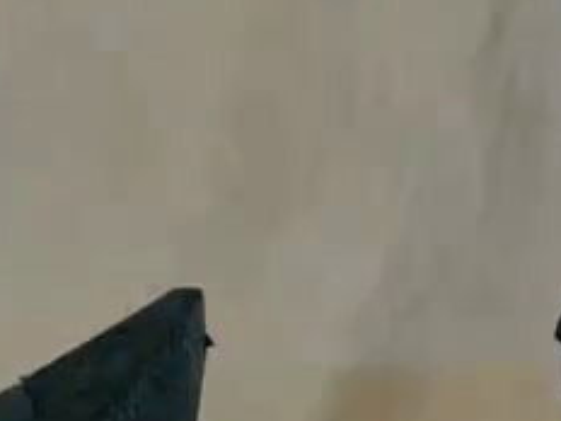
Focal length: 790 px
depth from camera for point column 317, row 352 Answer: Depth: 172 mm.
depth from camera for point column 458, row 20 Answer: Depth: 152 mm.
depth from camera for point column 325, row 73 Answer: Depth: 153 mm.
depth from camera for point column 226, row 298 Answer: Depth: 166 mm.
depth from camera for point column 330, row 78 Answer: Depth: 153 mm.
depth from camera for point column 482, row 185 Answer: Depth: 163 mm.
